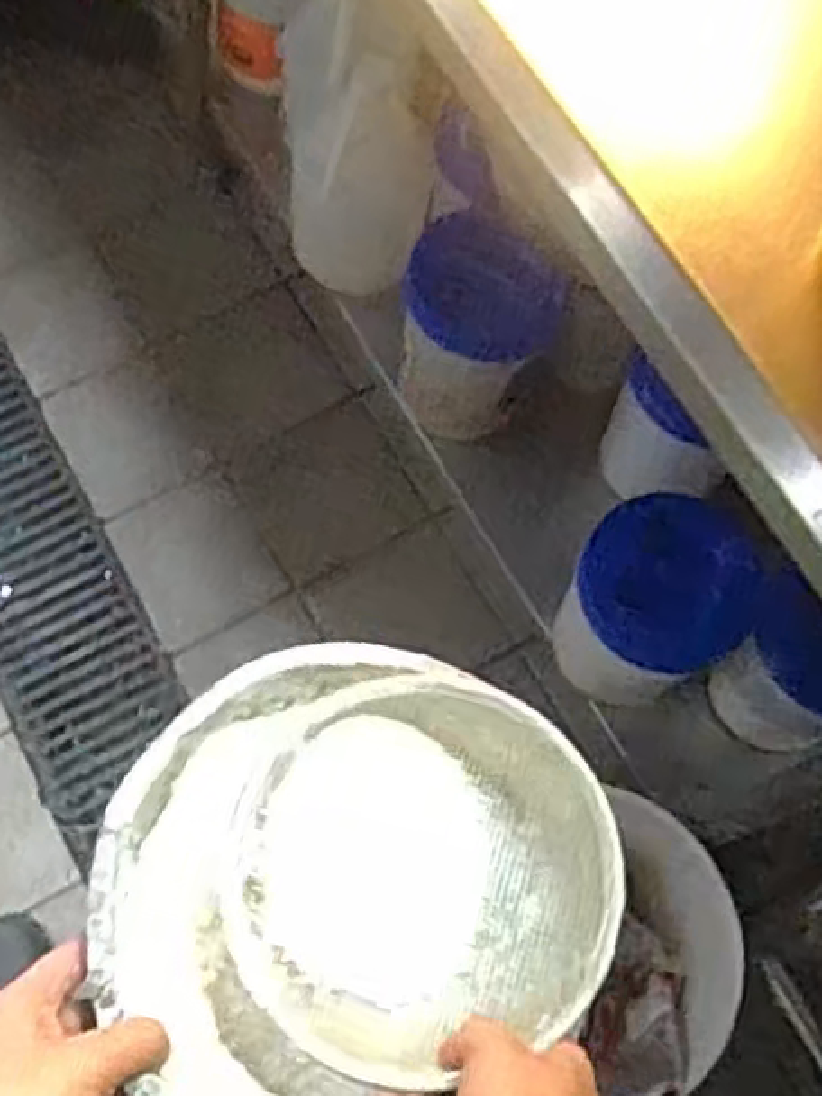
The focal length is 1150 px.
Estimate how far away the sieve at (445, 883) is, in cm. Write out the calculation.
Endpoints: (422, 669), (422, 1095)
Actual size ≈ 21.9 cm
Size in pixels = 1095 - 669 = 426 px
Distance = focal length * actual size / size in pixels = 1150 * 21.9 / 426 = 59.1 cm
